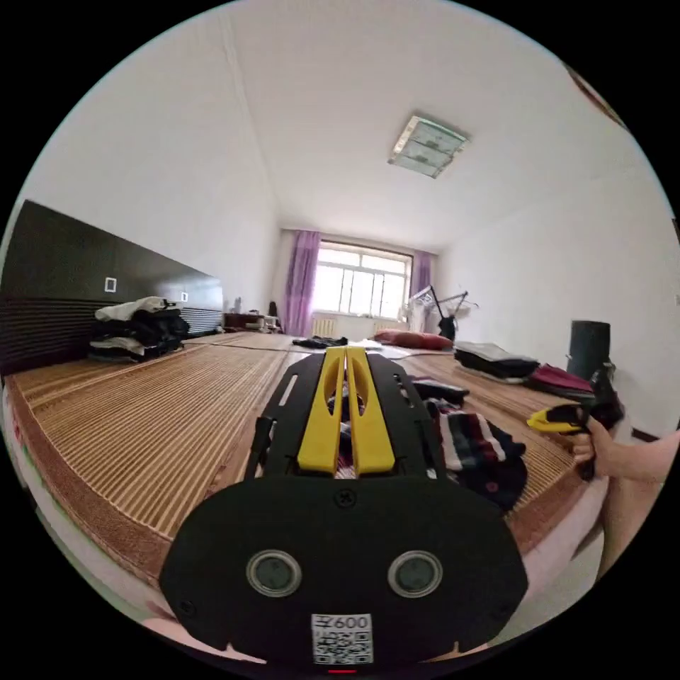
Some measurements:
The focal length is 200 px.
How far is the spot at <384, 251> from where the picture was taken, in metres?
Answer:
about 5.779 metres
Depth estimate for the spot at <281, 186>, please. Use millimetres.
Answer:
about 3435 millimetres
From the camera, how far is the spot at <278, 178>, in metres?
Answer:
about 3.162 metres
